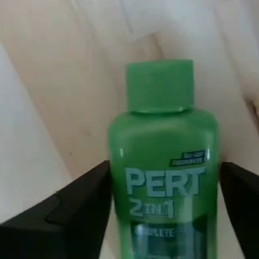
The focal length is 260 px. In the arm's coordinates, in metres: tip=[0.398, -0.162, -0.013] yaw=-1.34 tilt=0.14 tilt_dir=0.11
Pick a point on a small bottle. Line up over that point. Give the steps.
Small bottle: pixel (162, 175)
Where the gripper would land: (167, 172)
Error right in the picture ~ -0.006 m
Error up in the picture ~ 0.011 m
Picture right, in the arm's axes = (cos(yaw), sin(yaw)) = (cos(-1.34), sin(-1.34)) = (0.229, -0.973)
Picture up, in the arm's axes = (-sin(yaw), cos(yaw)) = (0.973, 0.229)
Move = error right * picture right + error up * picture up = -0.006 * (0.229, -0.973) + 0.011 * (0.973, 0.229) = (0.009, 0.008) m
Target = tip + move = (0.398, -0.162) + (0.009, 0.008) = (0.407, -0.154) m
Distance to move = sqrt(0.009**2 + 0.008**2) = 0.012 m
Lined up before the move (within 0.02 m)? 0.012 < 0.02, so yes
